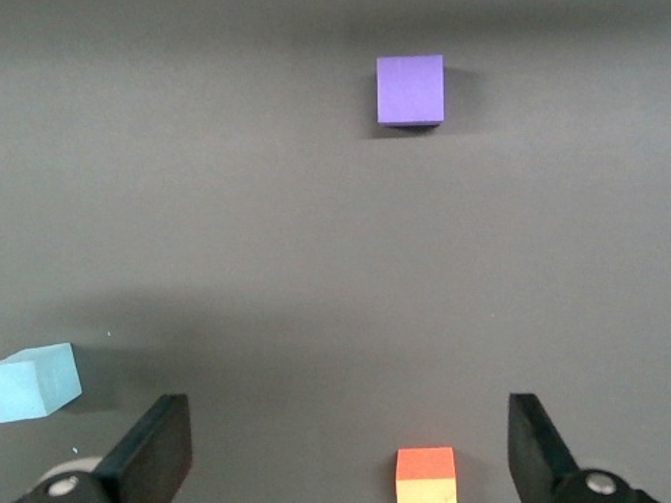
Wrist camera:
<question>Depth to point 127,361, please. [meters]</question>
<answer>Approximately 0.647 m</answer>
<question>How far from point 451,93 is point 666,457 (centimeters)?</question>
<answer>Approximately 45.2 cm</answer>
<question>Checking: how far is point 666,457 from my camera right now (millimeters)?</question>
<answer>Approximately 569 mm</answer>
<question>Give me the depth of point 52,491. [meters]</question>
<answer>Approximately 0.111 m</answer>
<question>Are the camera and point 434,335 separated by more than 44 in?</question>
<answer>No</answer>
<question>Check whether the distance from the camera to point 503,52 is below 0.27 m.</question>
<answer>No</answer>
